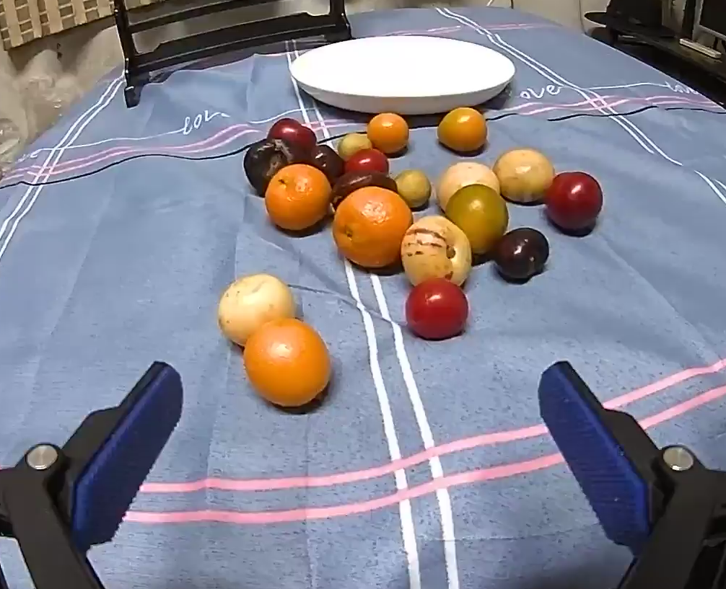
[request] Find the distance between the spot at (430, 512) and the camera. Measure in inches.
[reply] Around 5 inches.
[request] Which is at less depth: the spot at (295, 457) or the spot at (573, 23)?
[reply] The spot at (295, 457), it seems.
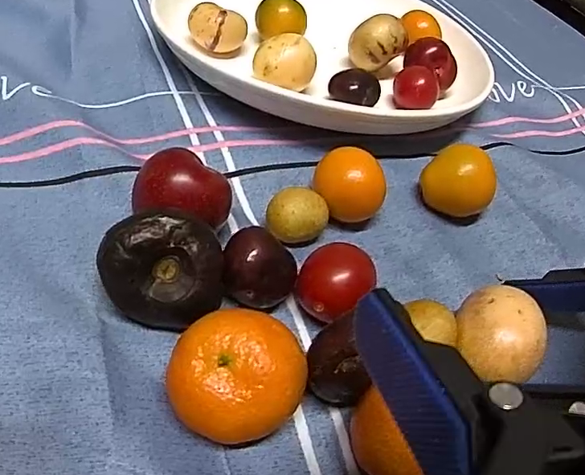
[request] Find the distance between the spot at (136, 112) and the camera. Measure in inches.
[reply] Around 10 inches.
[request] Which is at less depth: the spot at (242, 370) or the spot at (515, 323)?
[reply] The spot at (242, 370), it seems.
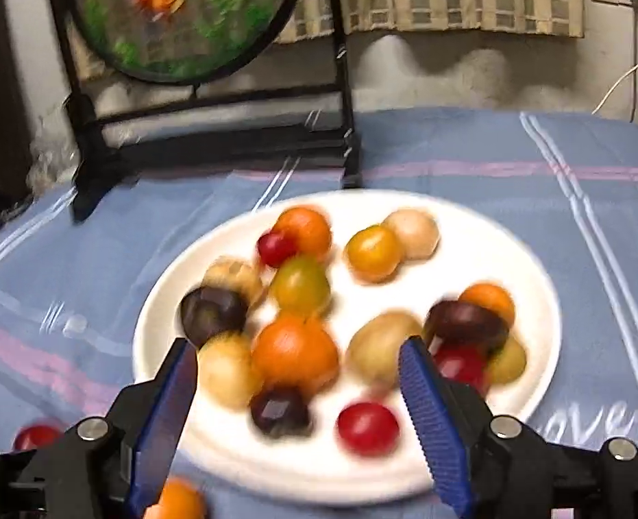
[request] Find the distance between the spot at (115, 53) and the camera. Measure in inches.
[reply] Around 16 inches.
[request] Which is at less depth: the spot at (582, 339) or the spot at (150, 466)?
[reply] The spot at (150, 466), it seems.
